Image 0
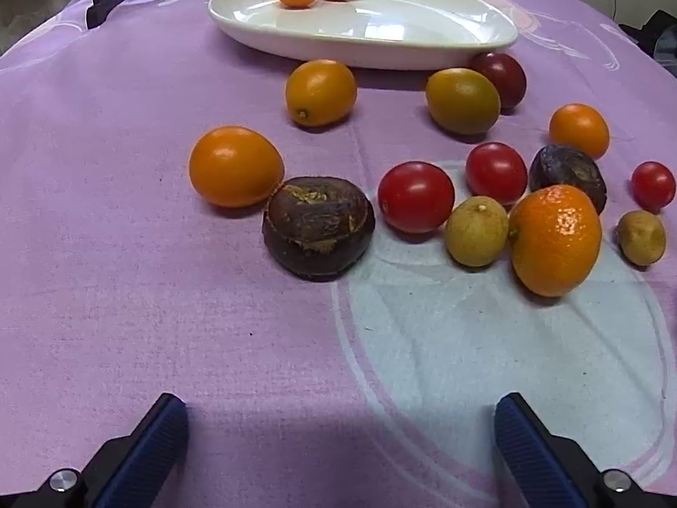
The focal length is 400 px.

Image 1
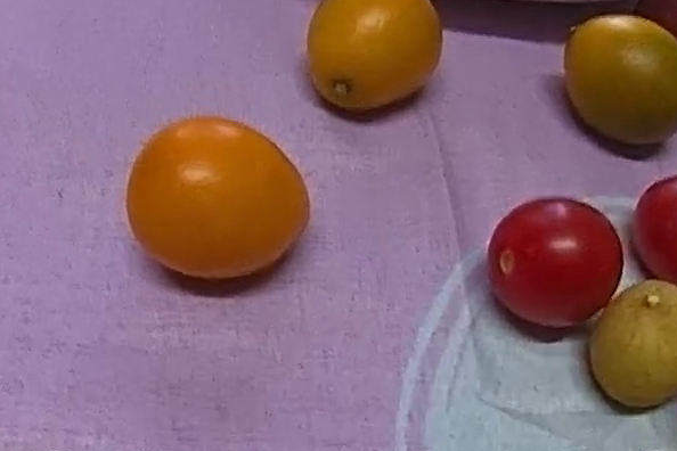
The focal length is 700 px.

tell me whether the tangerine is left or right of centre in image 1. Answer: left
